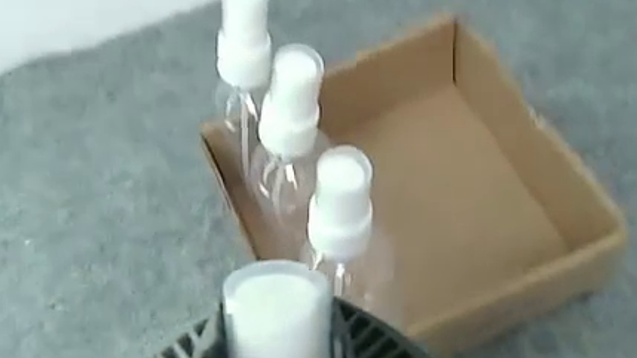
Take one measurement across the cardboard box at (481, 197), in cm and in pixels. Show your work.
Real size ≈ 17.4 cm
Edges: (410, 34), (533, 316)
Apparent size = √((533 - 410)² + (316 - 34)²) = 308 px
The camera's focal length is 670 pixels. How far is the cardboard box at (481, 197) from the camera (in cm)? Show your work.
Depth = focal length × real size / apparent size = 670 × 17.4 / 308 = 37.9 cm
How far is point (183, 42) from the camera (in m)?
0.505
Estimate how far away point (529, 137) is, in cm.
36.9
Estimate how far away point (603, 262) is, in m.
0.315
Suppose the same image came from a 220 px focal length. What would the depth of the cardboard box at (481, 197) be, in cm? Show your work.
Depth = focal length × real size / apparent size = 220 × 17.4 / 308 = 12.4 cm
